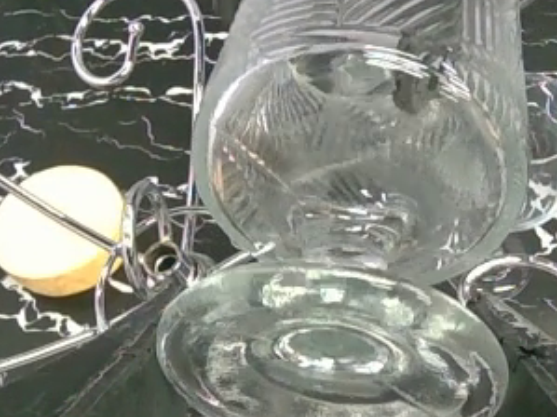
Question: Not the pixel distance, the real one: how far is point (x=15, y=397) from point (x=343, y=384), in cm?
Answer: 5.2 cm

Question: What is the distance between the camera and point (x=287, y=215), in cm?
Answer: 13.2 cm

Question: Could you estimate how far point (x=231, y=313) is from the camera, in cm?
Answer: 11.6 cm

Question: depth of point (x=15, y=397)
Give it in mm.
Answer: 91 mm

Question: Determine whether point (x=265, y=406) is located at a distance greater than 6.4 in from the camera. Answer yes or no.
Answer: no

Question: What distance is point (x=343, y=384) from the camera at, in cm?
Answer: 12.0 cm

